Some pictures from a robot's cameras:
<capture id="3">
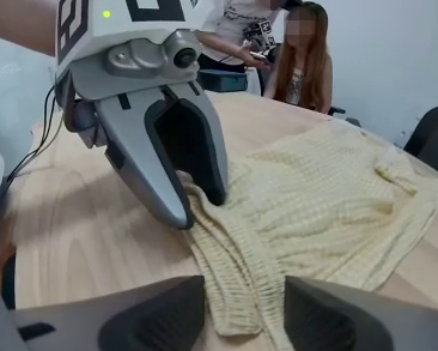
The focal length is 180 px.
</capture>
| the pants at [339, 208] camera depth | 6 inches |
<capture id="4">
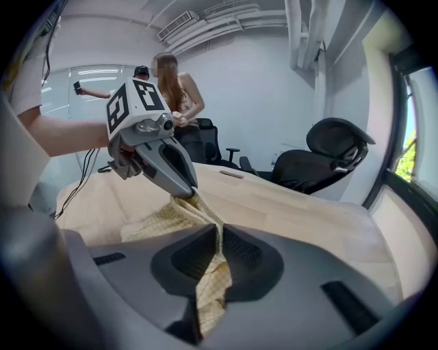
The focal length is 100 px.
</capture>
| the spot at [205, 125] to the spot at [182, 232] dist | 64 inches |
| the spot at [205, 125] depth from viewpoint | 59 inches |
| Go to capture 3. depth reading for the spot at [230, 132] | 13 inches |
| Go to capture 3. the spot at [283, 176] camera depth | 7 inches |
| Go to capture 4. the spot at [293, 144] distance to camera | 54 inches |
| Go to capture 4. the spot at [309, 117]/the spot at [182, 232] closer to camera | the spot at [182, 232] |
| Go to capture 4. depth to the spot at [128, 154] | 5 inches |
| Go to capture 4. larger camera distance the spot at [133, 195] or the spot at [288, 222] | the spot at [133, 195] |
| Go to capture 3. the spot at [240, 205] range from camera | 6 inches |
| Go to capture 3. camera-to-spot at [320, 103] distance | 35 inches |
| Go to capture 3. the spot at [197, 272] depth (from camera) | 5 inches |
